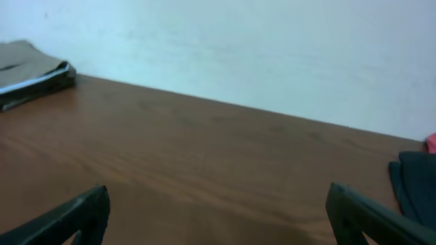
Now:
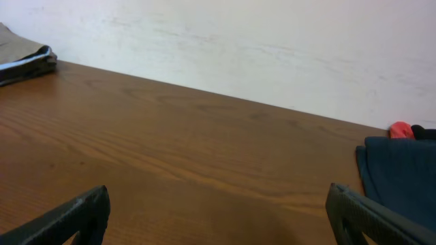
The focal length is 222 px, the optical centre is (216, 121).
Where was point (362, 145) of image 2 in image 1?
[396, 161]
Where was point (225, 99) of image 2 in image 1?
[242, 110]
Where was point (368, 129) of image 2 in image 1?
[401, 141]
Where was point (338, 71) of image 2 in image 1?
[365, 79]
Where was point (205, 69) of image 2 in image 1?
[221, 80]
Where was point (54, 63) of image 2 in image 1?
[73, 77]
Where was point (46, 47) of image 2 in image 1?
[65, 63]
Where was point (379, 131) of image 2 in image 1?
[414, 143]
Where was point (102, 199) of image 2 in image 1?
on the gripper
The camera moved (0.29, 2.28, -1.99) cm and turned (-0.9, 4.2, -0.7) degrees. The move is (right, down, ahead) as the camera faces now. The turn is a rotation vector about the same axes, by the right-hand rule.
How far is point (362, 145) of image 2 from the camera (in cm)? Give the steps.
Same point in image 1: (396, 161)
Lens distortion: small
Corrected for the turn = (396, 161) rotated by (0.9, -4.2, 0.7) degrees = (370, 157)
Shift in y = 157 - 145 = 12 px
Pixels from centre = 157 - 121 = 36 px
Depth = (focal length × move down - pixels from centre × move ahead) / shift = (222 × 2.28 - 36 × (-1.99)) / 12 = (506.16 - (-71.64)) / 12 = 577.8 / 12 = 48.1 cm
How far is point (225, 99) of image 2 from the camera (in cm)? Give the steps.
Same point in image 1: (242, 110)
Lens distortion: small
Corrected for the turn = (242, 110) rotated by (0.9, -4.2, 0.7) degrees = (226, 107)
Shift in y = 107 - 99 = 8 px, too small to triangulate
Estimated depth ≈ 59.5 cm
